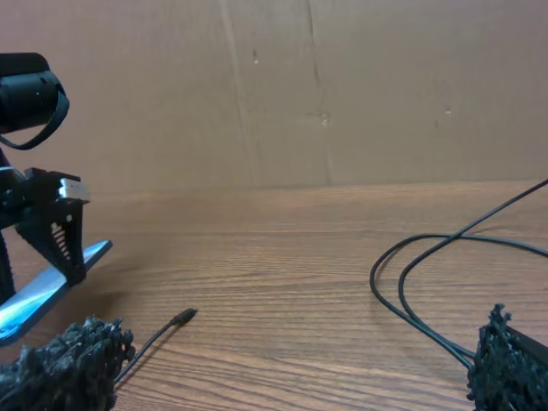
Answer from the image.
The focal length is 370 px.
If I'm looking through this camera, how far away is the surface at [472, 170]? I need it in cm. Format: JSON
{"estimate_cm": 56}
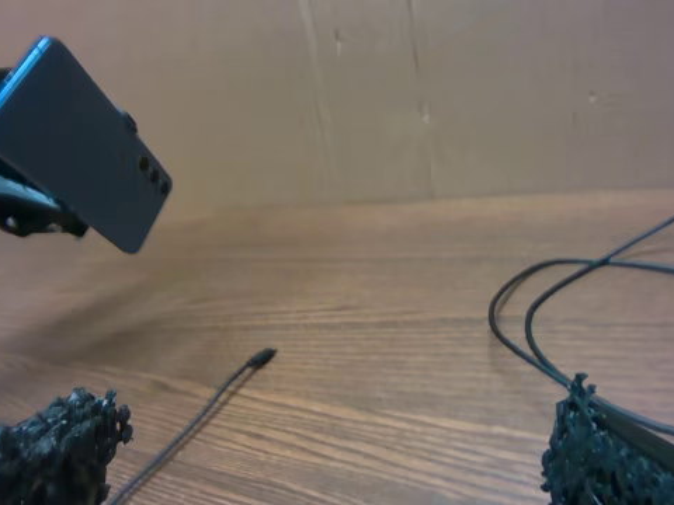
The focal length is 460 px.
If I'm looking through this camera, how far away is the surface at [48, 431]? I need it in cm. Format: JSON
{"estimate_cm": 7}
